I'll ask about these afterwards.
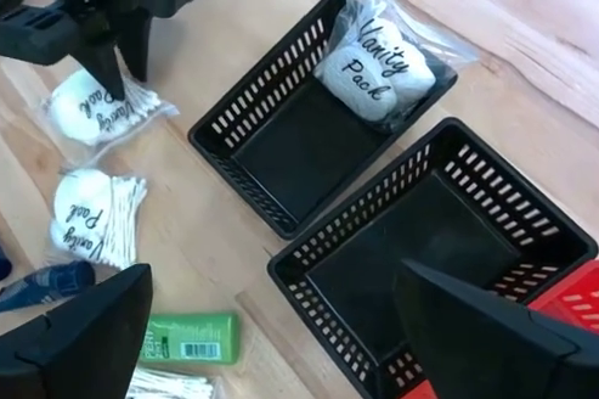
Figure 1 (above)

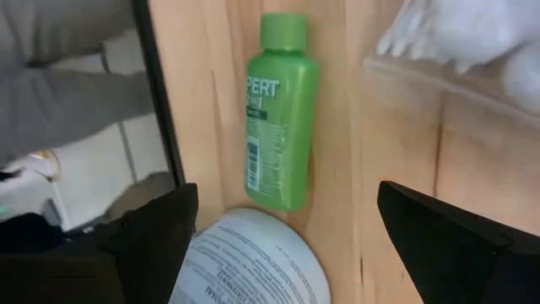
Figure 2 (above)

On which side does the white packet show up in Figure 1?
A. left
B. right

A. left

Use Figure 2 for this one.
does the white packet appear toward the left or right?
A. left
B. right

B. right

